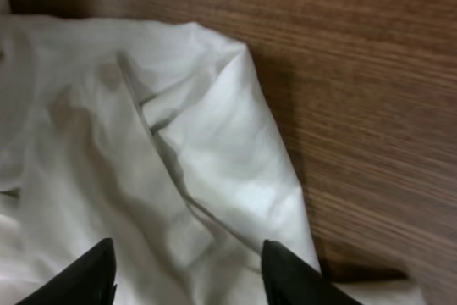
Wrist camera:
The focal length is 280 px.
To be aimed dead at the white garment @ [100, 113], I should move in my camera view up.
To be level with the white garment, the gripper must still advance 5.9 cm.
In the photo, the white garment is found to the left of the gripper.
